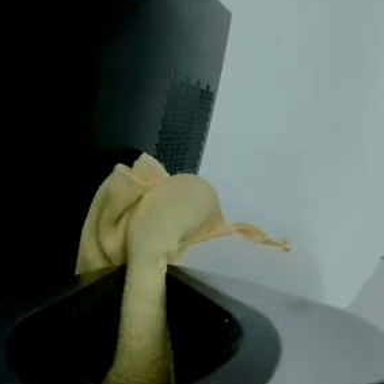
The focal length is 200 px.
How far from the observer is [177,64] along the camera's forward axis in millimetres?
109

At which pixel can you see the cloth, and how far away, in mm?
(150, 214), 110 mm

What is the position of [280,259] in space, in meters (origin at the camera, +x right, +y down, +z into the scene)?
(0.192, 0.146, 0.435)

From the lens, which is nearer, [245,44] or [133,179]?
[133,179]

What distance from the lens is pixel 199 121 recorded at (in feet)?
0.50

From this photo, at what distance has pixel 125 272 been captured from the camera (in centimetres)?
9.8

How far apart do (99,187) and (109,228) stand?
0.02 m

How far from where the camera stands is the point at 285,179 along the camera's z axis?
40.8 centimetres

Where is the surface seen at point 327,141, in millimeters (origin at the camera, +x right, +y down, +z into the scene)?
(258, -87, 357)

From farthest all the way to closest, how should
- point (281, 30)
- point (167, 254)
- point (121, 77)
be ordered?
point (281, 30), point (167, 254), point (121, 77)

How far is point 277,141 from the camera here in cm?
40.2

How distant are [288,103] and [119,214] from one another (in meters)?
0.40

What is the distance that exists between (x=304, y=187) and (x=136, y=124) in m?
0.39

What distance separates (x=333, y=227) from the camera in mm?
374

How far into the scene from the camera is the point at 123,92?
0.282 ft

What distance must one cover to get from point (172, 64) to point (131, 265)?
115 mm

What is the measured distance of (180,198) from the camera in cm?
11.8

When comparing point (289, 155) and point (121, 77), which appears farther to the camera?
point (289, 155)
